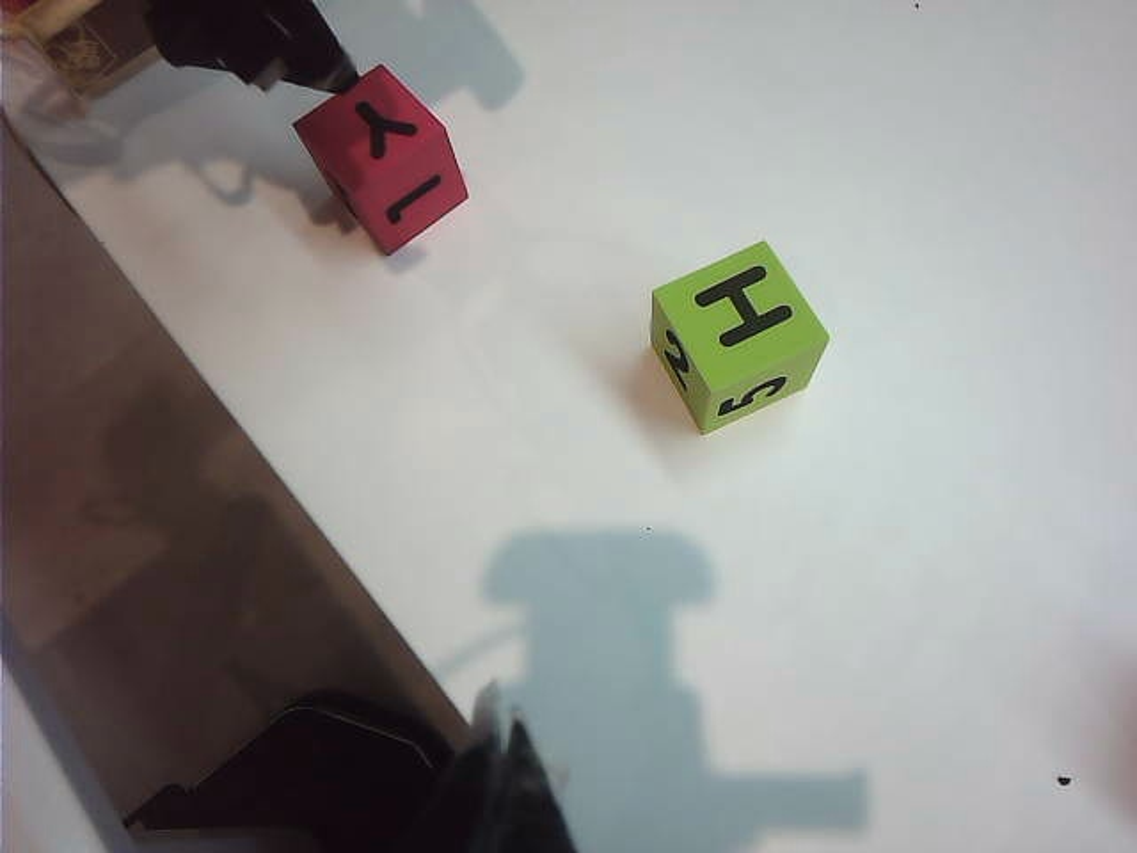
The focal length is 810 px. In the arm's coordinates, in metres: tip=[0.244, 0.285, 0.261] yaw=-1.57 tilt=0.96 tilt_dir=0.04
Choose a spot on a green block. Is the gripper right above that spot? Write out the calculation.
Green block: at (738, 338)
Going straight down, the gripper lands at: (595, 761)
Gap right in the picture ≈ 0.056 m
Gap up in the picture ≈ 0.151 m
Picture right, in the arm's axes = (cos(yaw), sin(yaw)) = (cos(-1.57), sin(-1.57)) = (0.001, -1.000)
Picture up, in the arm's axes = (-sin(yaw), cos(yaw)) = (1.000, 0.001)
Move = gap right × picture right + gap up × picture up = 0.056 × (0.001, -1.000) + 0.151 × (1.000, 0.001) = (0.151, -0.056) m
Goal = tip + move = (0.244, 0.285) + (0.151, -0.056) = (0.395, 0.229) m
Distance to move = √(0.151² + (-0.056)²) = 0.161 m
Lined up (within 0.02 m)? 0.161 ≥ 0.02, so no
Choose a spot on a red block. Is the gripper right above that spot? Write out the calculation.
Red block: at (381, 157)
Going straight down, the gripper lands at: (595, 761)
Gap right in the picture ≈ -0.094 m
Gap up in the picture ≈ 0.240 m
Picture right, in the arm's axes = (cos(yaw), sin(yaw)) = (cos(-1.57), sin(-1.57)) = (0.001, -1.000)
Picture up, in the arm's axes = (-sin(yaw), cos(yaw)) = (1.000, 0.001)
Move = gap right × picture right + gap up × picture up = -0.094 × (0.001, -1.000) + 0.240 × (1.000, 0.001) = (0.240, 0.094) m
Goal = tip + move = (0.244, 0.285) + (0.240, 0.094) = (0.484, 0.379) m
Distance to move = √(0.240² + 0.094²) = 0.258 m
Lined up (within 0.02 m)? 0.258 ≥ 0.02, so no
